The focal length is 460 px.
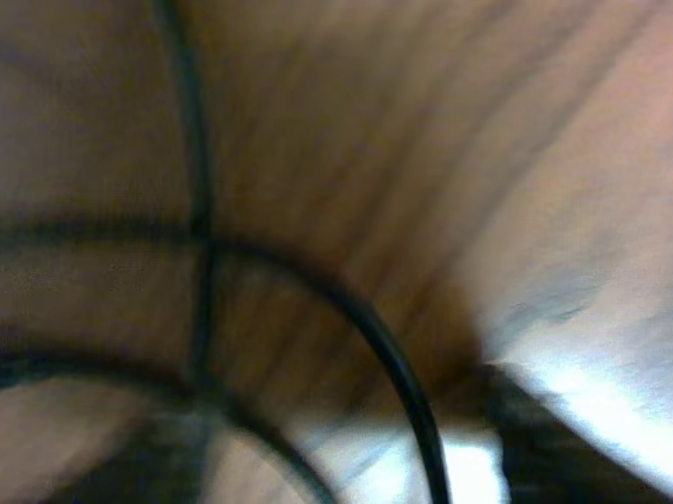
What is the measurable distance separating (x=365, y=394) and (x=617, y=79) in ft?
0.27

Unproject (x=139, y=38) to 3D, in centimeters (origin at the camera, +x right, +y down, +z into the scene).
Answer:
(-4.1, -4.5, 9.5)

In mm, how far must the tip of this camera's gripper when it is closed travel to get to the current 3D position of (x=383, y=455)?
16

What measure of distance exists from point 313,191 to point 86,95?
54 millimetres

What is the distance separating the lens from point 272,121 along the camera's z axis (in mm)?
95

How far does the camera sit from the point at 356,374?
3.93 inches

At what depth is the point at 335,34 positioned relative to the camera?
0.301 feet

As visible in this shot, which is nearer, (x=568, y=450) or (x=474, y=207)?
(x=568, y=450)

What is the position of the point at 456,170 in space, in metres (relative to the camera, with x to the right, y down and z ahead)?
(0.025, -0.017, 0.093)

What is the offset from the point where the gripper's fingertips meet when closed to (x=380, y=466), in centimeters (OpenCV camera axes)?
(0.9, 1.4, 0.7)

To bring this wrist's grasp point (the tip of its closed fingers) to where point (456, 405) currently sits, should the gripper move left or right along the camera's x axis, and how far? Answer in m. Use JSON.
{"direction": "right", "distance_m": 0.025}

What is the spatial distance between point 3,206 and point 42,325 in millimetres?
29

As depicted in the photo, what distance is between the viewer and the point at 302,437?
10.4 centimetres

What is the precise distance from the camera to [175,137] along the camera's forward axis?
0.318ft

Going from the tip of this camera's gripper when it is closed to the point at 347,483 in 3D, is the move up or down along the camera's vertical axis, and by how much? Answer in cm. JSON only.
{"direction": "down", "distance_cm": 1.9}

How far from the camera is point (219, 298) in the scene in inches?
3.97

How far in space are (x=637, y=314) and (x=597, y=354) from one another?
1.1 cm

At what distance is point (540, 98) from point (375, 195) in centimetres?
3.8

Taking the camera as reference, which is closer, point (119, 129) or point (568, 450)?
point (568, 450)

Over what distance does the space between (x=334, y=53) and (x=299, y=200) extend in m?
0.03

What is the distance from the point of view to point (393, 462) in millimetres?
102

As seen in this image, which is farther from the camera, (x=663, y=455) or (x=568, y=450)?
(x=663, y=455)

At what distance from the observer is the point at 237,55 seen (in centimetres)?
9.4

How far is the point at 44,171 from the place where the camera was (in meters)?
0.10

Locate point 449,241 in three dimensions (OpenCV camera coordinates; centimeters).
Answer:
(2.4, -0.2, 9.4)
